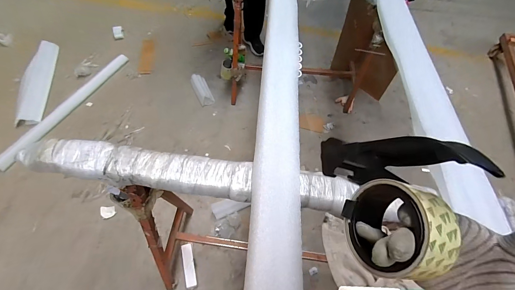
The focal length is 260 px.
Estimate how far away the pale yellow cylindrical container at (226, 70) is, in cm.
166.6
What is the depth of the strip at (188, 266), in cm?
125.3
